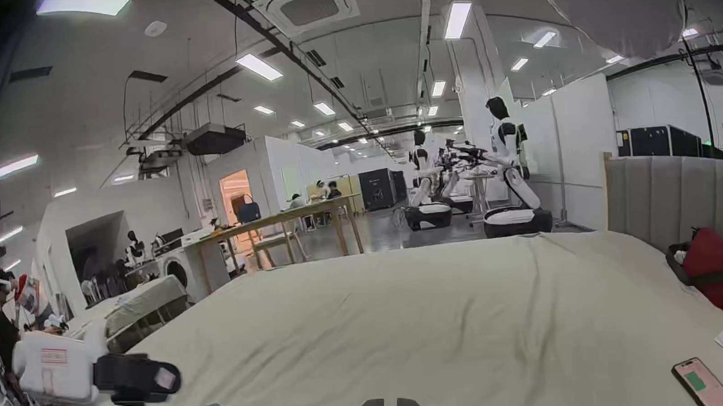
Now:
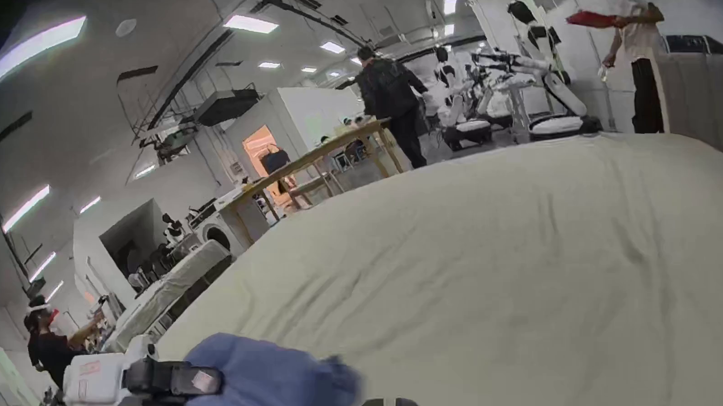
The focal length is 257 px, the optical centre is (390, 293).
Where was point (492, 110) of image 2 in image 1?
[455, 195]
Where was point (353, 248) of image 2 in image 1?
[302, 324]
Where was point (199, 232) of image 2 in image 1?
[161, 262]
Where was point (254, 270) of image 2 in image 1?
[211, 321]
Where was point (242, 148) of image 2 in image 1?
[218, 186]
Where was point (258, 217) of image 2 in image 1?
[219, 263]
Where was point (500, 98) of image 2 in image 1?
[465, 183]
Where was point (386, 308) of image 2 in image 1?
[320, 381]
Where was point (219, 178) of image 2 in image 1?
[189, 210]
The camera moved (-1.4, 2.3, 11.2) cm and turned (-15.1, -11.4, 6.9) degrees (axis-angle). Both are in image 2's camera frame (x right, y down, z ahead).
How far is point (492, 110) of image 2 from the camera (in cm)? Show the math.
Match in image 1: (455, 195)
Lens distortion: too large to triangulate
Estimated depth ≈ 353.1 cm
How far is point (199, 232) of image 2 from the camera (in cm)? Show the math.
Match in image 1: (161, 262)
Lens distortion: too large to triangulate
Estimated depth ≈ 231.3 cm
